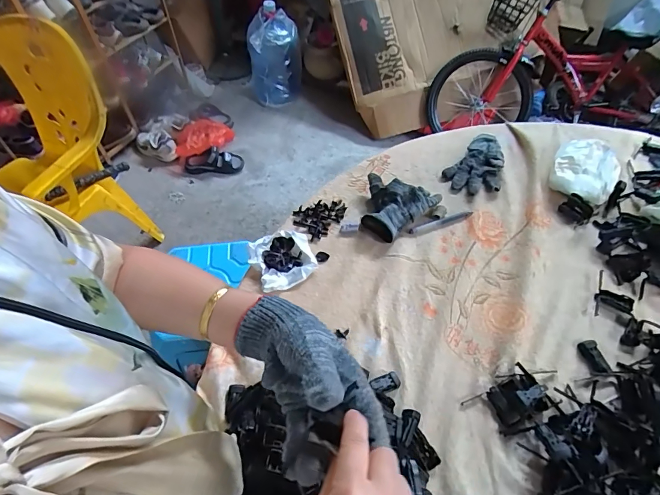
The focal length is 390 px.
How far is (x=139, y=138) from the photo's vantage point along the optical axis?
7.032 ft

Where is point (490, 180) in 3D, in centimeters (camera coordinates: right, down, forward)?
(30.2, -12.6, 74.2)

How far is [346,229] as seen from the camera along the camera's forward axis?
685 millimetres

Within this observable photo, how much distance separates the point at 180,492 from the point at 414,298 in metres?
0.410

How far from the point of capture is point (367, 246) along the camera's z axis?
2.178ft

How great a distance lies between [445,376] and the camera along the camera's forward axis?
20.82 inches

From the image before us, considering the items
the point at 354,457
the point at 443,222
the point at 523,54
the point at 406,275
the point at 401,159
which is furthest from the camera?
the point at 523,54

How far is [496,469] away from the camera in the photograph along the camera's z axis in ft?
1.519

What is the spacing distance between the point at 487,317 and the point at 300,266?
0.955 ft

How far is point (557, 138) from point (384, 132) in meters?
1.520

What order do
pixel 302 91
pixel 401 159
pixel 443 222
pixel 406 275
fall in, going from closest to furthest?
pixel 406 275
pixel 443 222
pixel 401 159
pixel 302 91

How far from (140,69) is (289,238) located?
2.379 metres

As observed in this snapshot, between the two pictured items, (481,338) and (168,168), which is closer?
(481,338)

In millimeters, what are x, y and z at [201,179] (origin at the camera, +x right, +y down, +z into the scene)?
(-663, -350, 2028)

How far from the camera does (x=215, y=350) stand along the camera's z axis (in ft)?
1.829

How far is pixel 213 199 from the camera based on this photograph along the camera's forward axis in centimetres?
193.0

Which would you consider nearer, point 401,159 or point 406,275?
point 406,275

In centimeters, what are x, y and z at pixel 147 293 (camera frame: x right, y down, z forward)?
(-17.6, 4.4, 38.0)

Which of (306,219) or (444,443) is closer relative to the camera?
(444,443)

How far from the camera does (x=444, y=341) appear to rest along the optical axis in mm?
561

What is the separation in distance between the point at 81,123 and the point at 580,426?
5.381ft

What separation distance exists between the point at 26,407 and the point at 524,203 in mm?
731

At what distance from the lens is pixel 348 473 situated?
0.779 ft
